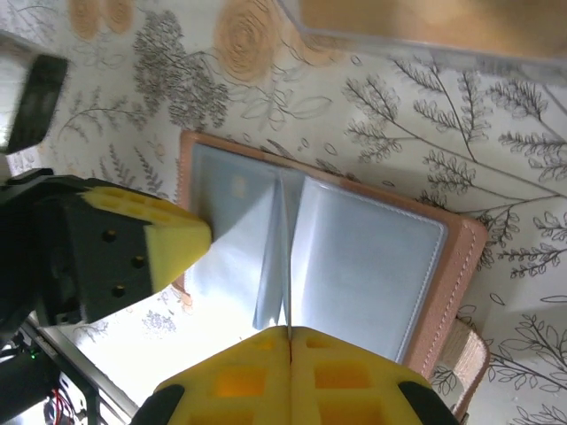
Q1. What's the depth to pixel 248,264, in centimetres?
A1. 17.9 centimetres

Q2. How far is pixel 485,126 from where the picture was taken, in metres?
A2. 0.117 metres

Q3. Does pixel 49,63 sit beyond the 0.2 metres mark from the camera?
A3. No

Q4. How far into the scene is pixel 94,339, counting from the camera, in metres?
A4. 0.337 metres

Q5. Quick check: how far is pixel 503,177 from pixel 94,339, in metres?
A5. 0.370 metres

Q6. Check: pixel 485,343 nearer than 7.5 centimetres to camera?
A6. No

